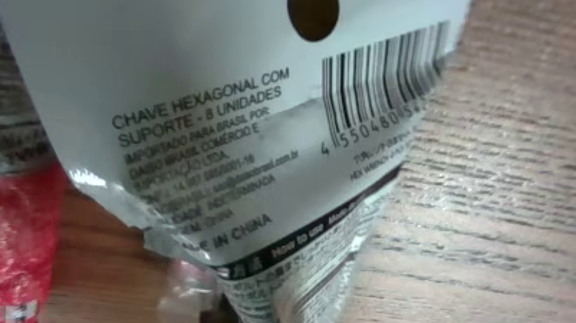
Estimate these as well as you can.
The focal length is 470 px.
how about the surface at [486, 40], is it farther than 5 centimetres from the camera
A. No
B. Yes
B.
how about the surface at [563, 5], is it farther than 5 centimetres from the camera
A. No
B. Yes
B.
how about the surface at [188, 290], is it farther than 6 centimetres from the camera
A. No
B. Yes
B.
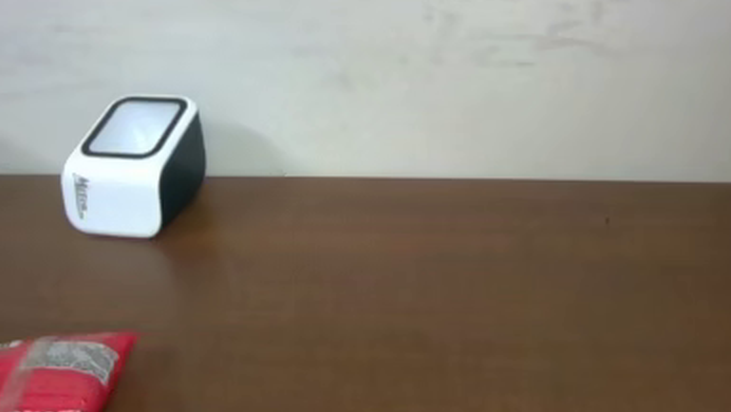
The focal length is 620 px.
how about the surface at [293, 321], is it farther than 20 centimetres from the camera
A. No
B. Yes
B.
how about the surface at [221, 325], is it farther than 88 centimetres from the camera
A. No
B. Yes
A.
how about the surface at [131, 363], is it farther than 80 centimetres from the camera
A. Yes
B. No
B.
